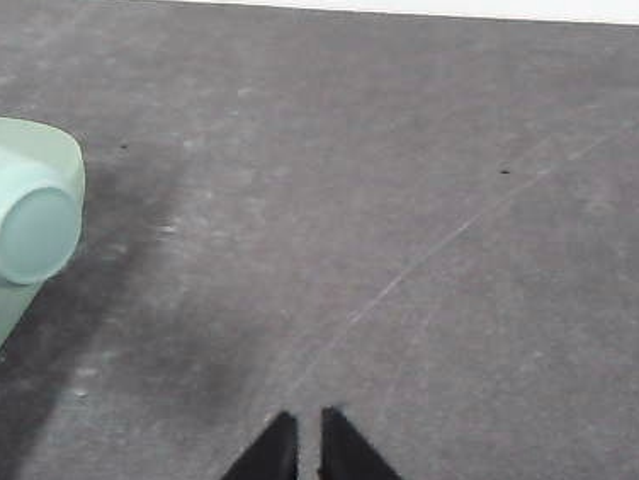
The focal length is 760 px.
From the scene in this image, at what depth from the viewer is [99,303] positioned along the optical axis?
33.0 cm

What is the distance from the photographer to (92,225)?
380 mm

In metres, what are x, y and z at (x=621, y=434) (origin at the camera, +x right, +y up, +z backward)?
(0.108, -0.070, -0.278)

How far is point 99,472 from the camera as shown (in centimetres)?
25.5

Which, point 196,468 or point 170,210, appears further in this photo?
point 170,210

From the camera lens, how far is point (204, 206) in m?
0.400

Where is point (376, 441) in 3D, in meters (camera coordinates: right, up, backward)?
(0.020, -0.072, -0.271)

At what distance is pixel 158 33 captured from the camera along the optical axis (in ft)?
2.031

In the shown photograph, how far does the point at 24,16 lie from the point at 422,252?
444 millimetres

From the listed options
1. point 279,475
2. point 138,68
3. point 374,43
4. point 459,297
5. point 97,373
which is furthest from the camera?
point 374,43

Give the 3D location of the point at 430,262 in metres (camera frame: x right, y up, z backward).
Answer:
(0.053, -0.011, -0.363)

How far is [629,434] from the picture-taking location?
0.278m

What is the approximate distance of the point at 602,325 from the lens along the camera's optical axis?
329mm

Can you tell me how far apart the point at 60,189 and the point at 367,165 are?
278 mm

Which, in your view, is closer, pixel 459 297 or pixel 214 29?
pixel 459 297

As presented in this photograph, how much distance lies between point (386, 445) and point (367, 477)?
180 millimetres

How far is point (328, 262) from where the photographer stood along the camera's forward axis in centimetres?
36.1

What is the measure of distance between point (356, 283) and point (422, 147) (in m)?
0.147

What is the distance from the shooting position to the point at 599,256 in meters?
0.373

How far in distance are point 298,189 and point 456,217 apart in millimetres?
86

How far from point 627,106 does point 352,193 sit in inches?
8.94

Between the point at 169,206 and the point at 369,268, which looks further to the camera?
the point at 169,206

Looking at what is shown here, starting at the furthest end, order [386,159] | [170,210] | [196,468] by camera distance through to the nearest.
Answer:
[386,159]
[170,210]
[196,468]
